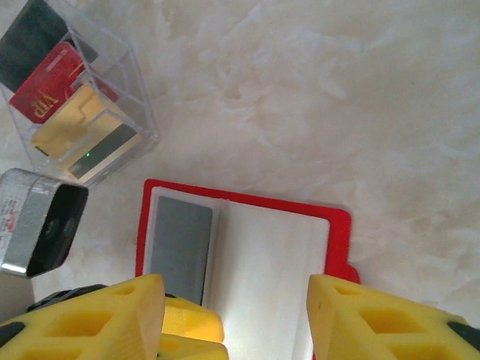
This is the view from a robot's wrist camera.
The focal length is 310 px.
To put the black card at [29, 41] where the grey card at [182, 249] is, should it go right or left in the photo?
right

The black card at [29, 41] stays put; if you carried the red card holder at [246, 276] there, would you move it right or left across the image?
left

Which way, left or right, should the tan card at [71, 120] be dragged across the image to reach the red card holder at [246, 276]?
right

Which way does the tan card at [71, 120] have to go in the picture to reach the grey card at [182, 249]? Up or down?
down

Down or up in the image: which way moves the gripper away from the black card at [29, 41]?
down

